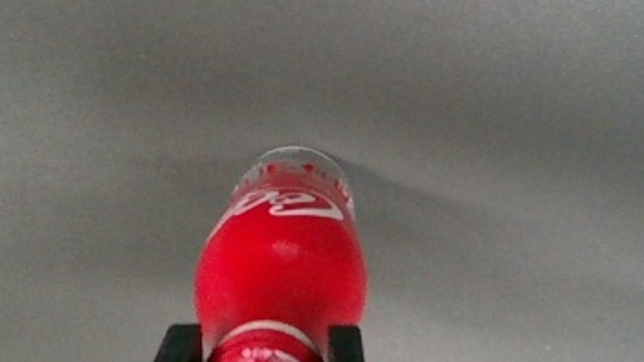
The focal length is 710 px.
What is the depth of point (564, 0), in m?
0.30
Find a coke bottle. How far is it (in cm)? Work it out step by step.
Pixel: (274, 296)
Opposite edges: (199, 320), (358, 320)
Size in the image = 358 - 199 = 159 px
Real size ≈ 4.1 cm
Depth = focal length × real size / size in the image = 710 × 4.1 / 159 = 18.3 cm
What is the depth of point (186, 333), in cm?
14.6
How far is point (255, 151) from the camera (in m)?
0.31
